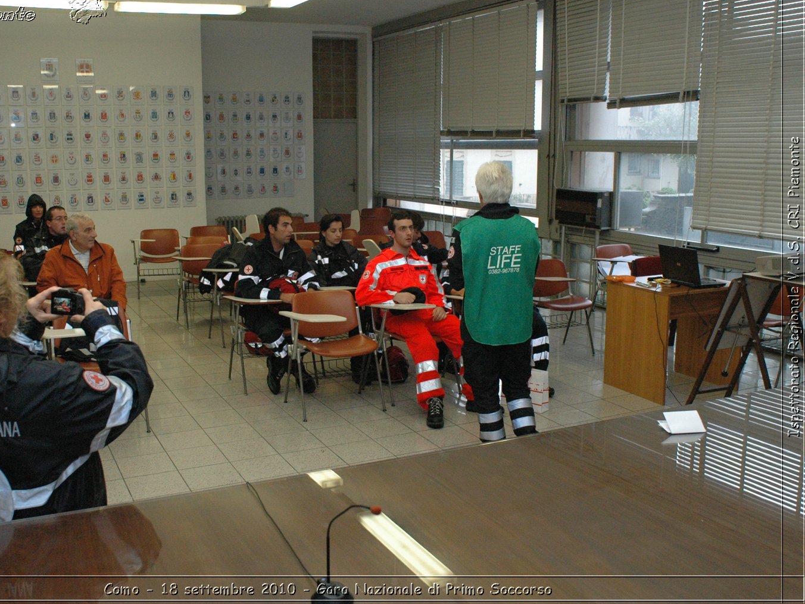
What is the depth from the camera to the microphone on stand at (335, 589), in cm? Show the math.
Opposite edges: (359, 504), (327, 603)
Physical size across the line of sight ≈ 19.7 cm
Size in pixels = sqrt((359 - 327)^2 + (603 - 504)^2) = 104 px
Focal length ≈ 750 px
Depth = focal length * physical size / size in pixels = 750 * 19.7 / 104 = 142.1 cm
